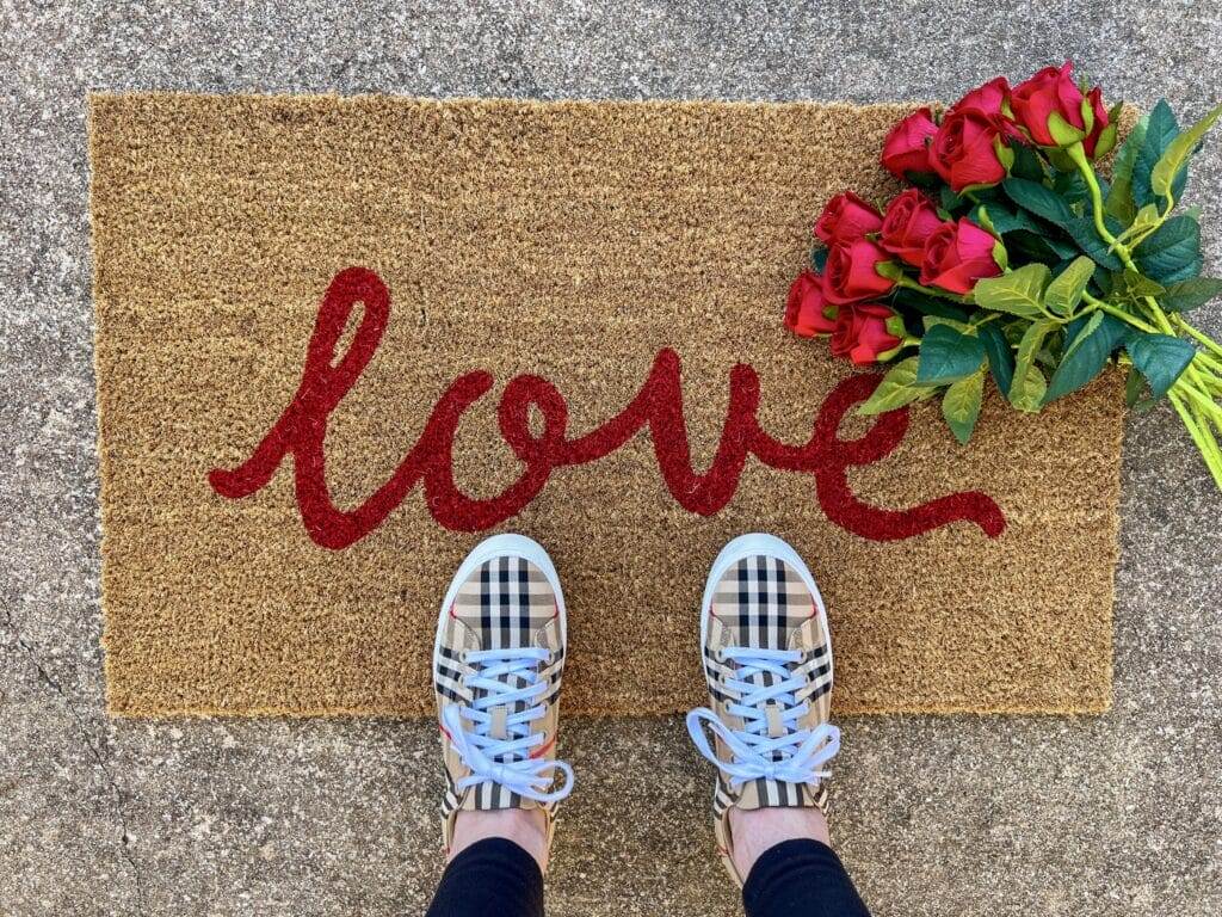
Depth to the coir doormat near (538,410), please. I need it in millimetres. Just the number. 755
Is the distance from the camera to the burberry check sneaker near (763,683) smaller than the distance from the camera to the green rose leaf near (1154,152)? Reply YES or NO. NO
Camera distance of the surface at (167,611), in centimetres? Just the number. 75.6
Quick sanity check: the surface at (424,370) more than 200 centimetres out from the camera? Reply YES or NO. NO
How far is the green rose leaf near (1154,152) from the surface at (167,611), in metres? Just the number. 0.748
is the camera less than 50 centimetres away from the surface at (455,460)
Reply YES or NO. NO
